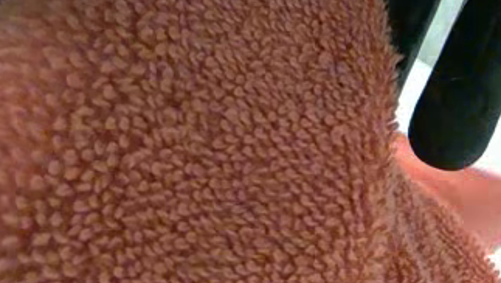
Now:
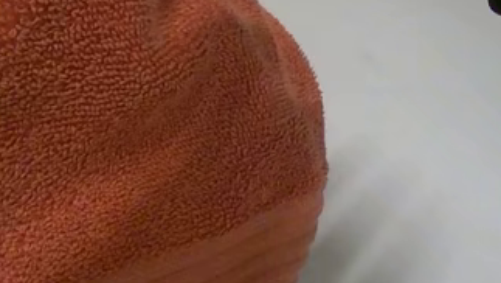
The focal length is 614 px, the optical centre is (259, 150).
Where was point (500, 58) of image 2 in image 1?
out of view
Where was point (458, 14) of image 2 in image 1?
out of view
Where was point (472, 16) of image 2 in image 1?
out of view
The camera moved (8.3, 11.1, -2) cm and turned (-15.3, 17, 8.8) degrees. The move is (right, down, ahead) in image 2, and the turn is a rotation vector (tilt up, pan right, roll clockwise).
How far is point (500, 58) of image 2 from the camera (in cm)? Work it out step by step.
Match in image 1: out of view, so can't triangulate
Depth by eye ≈ 53.0 cm
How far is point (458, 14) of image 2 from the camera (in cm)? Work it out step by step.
Match in image 1: out of view, so can't triangulate
Depth by eye ≈ 57.9 cm
